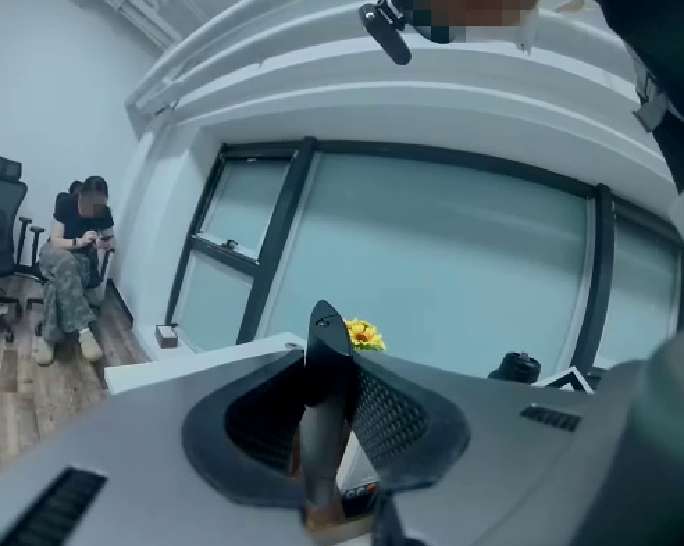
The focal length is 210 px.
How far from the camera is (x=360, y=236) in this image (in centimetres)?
108.7

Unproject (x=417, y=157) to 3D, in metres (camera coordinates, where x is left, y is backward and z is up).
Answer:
(-0.409, -0.976, 0.594)

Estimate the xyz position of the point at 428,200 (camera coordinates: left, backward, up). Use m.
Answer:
(-0.440, -0.977, 0.352)

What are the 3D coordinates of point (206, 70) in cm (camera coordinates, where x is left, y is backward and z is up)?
(82.5, -77.9, 123.3)

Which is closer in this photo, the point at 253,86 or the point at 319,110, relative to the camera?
the point at 319,110

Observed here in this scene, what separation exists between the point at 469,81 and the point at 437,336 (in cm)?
114.8

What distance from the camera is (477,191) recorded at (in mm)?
896

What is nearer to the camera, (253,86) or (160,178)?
(253,86)

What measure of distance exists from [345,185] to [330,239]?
0.33 meters

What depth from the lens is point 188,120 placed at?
1338 millimetres

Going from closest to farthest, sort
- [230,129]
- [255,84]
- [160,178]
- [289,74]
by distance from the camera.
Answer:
[289,74] → [255,84] → [230,129] → [160,178]

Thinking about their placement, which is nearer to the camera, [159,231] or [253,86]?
[253,86]

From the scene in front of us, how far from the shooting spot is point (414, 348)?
38.20 inches

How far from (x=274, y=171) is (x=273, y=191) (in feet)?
0.51

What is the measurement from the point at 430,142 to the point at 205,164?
5.466 feet

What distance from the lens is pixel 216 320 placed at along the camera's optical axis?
1.41 meters

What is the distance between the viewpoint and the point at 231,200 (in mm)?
1443

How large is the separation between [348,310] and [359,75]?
3.959 ft

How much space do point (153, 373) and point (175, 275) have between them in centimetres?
155.7

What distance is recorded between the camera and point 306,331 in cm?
115.8

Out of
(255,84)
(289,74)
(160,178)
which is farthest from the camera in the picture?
(160,178)

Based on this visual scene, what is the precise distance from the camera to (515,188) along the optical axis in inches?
32.72

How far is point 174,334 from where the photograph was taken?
4.443ft
